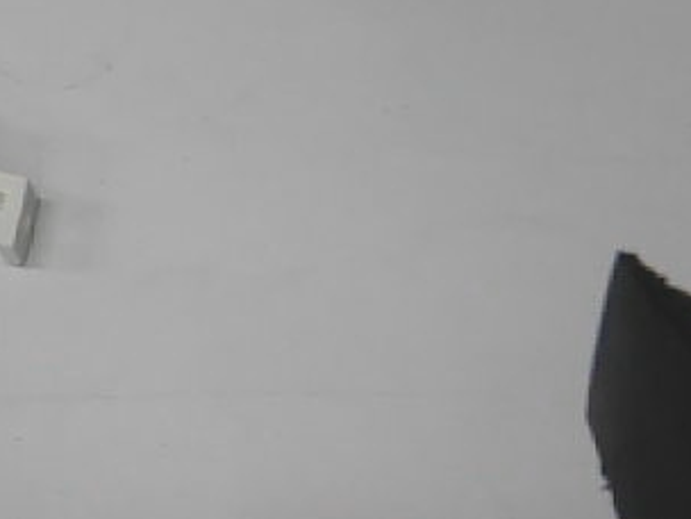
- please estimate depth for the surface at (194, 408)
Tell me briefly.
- Estimated at 12.5 in.
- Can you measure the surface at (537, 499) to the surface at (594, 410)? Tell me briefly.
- About 7.9 in.
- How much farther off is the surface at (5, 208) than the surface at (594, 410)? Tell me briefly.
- Roughly 7.3 in.
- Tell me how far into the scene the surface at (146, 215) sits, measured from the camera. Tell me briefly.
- I'd say 13.1 in.
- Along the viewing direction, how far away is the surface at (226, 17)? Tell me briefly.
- Approximately 13.9 in.
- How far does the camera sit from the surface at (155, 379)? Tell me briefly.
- Around 12.6 in.
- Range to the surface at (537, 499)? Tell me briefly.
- Looks like 12.6 in.
